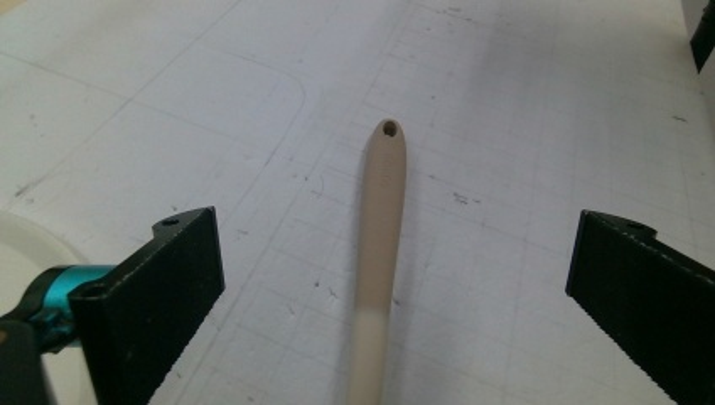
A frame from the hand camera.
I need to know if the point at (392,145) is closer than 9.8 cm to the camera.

No.

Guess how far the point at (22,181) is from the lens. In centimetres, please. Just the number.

18.8

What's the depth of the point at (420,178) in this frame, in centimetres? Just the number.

21.6

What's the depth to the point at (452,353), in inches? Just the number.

6.4

